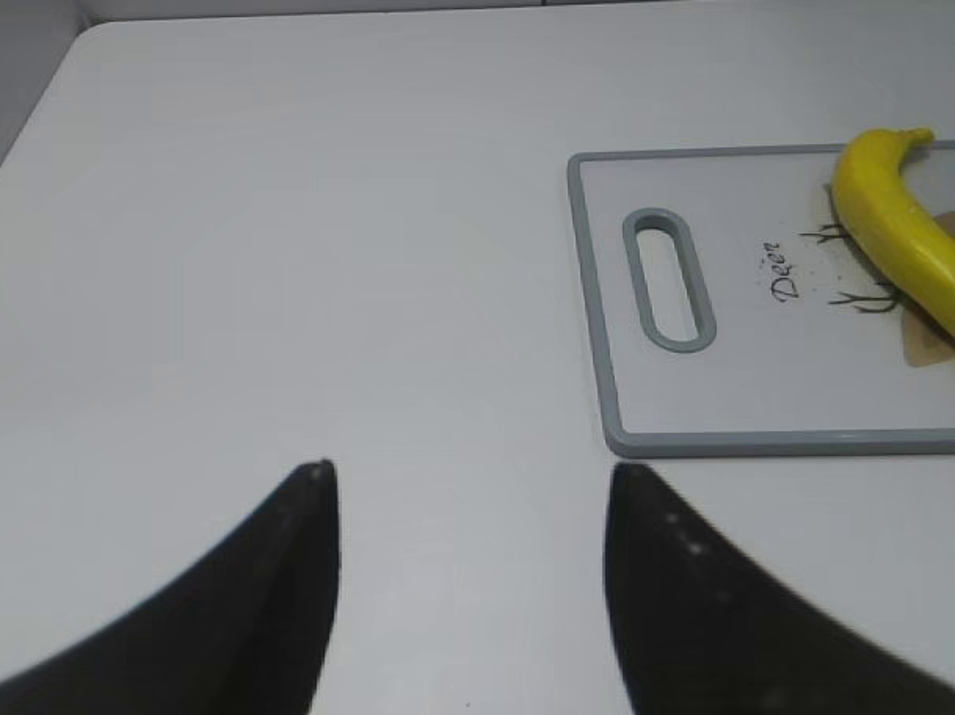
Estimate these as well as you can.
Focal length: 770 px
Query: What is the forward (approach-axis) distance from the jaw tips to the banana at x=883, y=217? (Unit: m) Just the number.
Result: 0.319
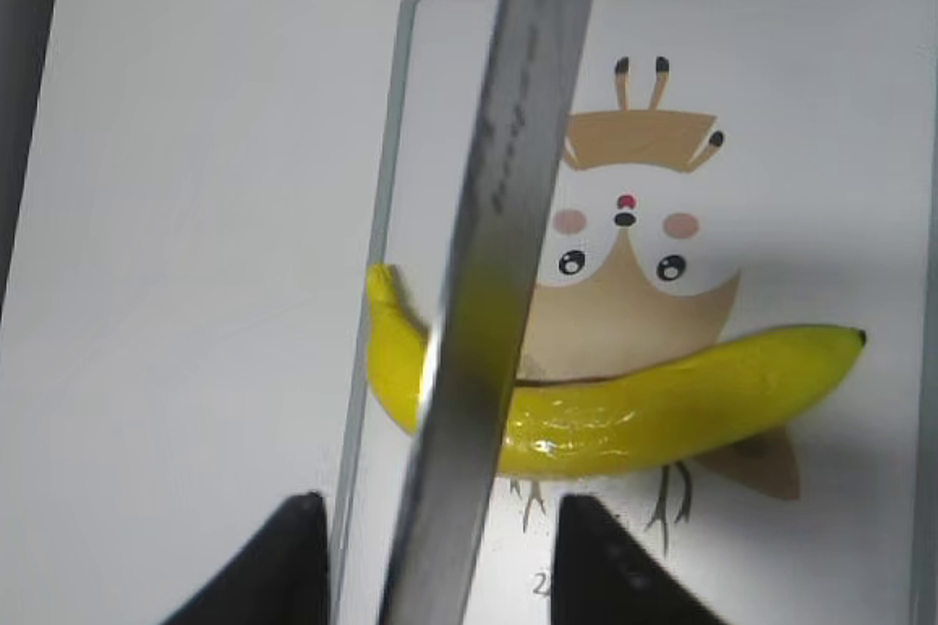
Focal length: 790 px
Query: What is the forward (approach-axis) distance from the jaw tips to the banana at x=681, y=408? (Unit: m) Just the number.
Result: 0.143
